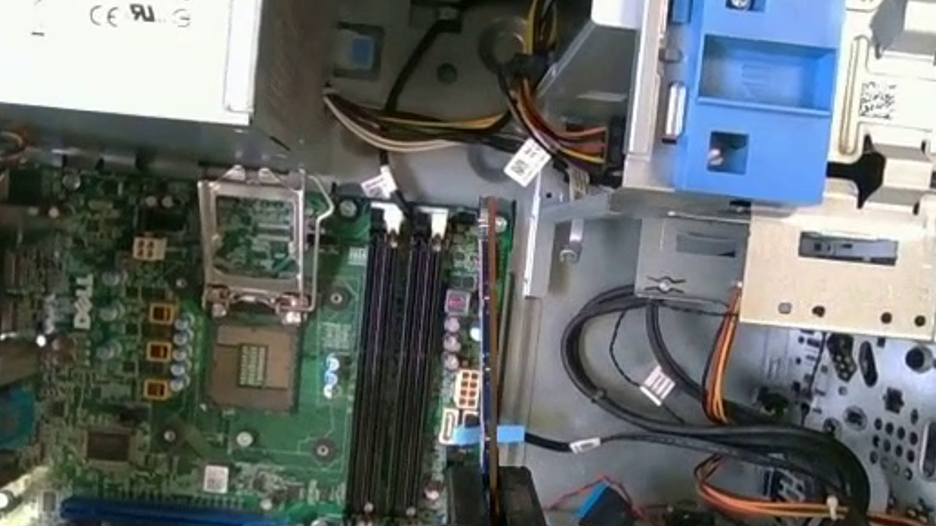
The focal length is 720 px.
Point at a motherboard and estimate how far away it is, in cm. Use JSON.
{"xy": [254, 389], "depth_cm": 34.9}
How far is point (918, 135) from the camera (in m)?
0.203
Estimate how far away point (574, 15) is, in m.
0.233
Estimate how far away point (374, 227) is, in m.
0.331
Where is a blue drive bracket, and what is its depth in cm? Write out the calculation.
Position in the image: (759, 2)
Opposite edges: (682, 34), (839, 53)
Apparent span = √((839 − 682)² + (53 − 34)²) = 158 px
Physical span ≈ 4.2 cm
Distance = focal length × physical span / apparent span = 720 × 4.2 / 158 = 19.1 cm
